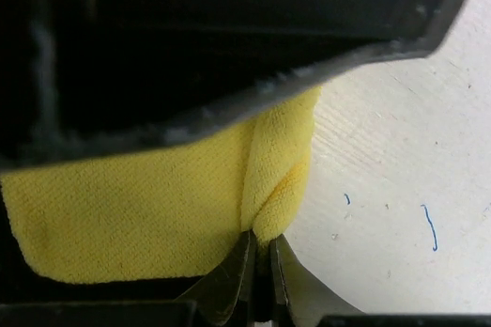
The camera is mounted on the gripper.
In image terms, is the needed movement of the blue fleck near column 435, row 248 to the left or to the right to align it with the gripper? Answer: left
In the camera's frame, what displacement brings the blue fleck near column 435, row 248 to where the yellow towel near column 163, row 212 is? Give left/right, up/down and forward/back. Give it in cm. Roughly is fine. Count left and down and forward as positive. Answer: [12, -2, -4]
